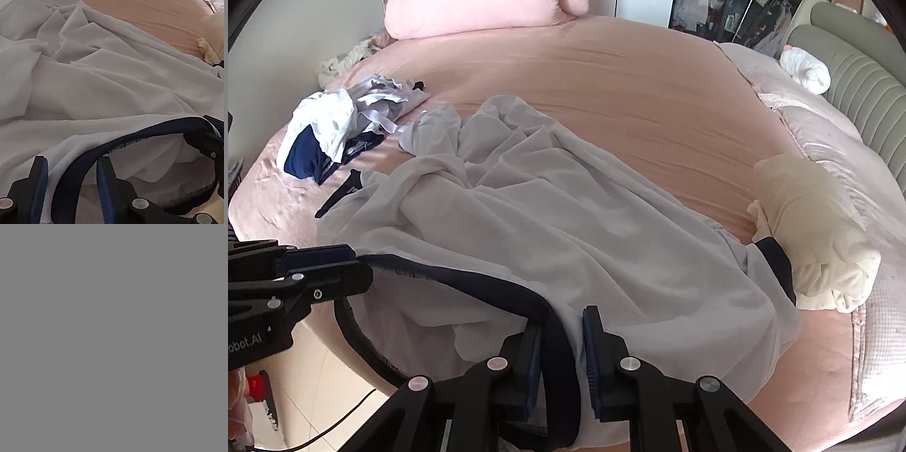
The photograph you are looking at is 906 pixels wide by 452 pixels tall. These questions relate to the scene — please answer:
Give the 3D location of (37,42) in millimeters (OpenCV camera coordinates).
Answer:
(-63, -61, 171)

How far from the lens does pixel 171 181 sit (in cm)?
18.6

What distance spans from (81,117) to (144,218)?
10.4 cm

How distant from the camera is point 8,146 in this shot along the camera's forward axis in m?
0.133

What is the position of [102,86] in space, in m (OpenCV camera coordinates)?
(-0.008, -0.021, 0.180)

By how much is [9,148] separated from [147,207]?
0.100 m

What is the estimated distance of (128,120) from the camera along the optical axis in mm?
171

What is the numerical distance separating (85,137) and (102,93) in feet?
0.170

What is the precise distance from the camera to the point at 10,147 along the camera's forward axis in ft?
0.437

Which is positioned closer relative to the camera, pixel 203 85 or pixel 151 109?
pixel 151 109

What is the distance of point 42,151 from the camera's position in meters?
0.139

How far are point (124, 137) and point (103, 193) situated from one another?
0.055 m

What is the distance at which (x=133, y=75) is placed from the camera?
22.9cm

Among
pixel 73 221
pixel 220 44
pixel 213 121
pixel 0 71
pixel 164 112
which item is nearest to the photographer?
pixel 73 221

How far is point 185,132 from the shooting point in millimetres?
165

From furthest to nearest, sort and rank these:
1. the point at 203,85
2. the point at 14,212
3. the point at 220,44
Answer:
the point at 220,44
the point at 203,85
the point at 14,212

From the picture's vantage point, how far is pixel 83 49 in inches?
8.90

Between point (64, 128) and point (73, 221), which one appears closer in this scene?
point (73, 221)

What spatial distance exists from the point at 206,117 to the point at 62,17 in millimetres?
190

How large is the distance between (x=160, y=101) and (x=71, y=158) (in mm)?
113

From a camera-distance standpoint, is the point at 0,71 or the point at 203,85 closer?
the point at 0,71

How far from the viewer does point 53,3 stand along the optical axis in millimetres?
237

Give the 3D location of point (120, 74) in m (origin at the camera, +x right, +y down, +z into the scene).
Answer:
(0.008, -0.036, 0.208)
